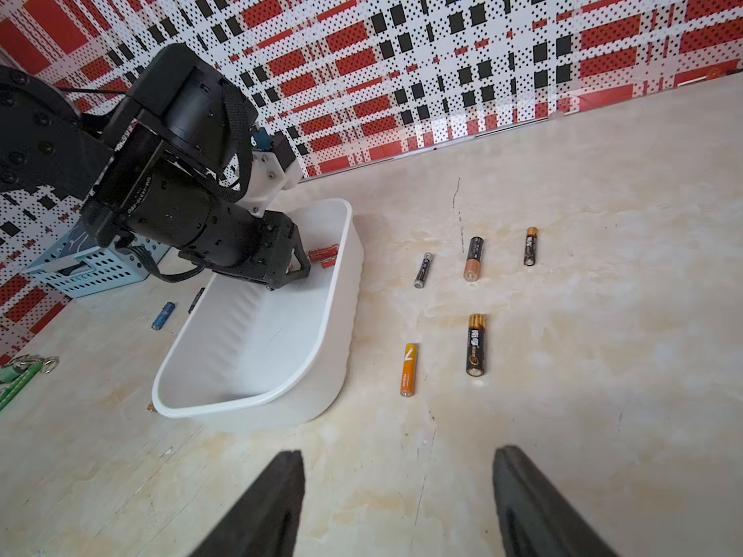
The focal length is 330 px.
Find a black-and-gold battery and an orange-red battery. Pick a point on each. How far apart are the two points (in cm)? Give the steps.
Black-and-gold battery: pixel (477, 319), depth ≈ 28.1 cm
Orange-red battery: pixel (408, 374), depth ≈ 27.0 cm
Difference in the image plane ≈ 7.2 cm
Depth difference = 28.1 − 27.0 = 1.1 cm
Straight-line distance = √(difference in the image plane² + depth difference²) = √(7.2² + 1.1²) = 7.3 cm
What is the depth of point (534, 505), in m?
0.071
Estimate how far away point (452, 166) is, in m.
0.481
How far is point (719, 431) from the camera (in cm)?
18.8
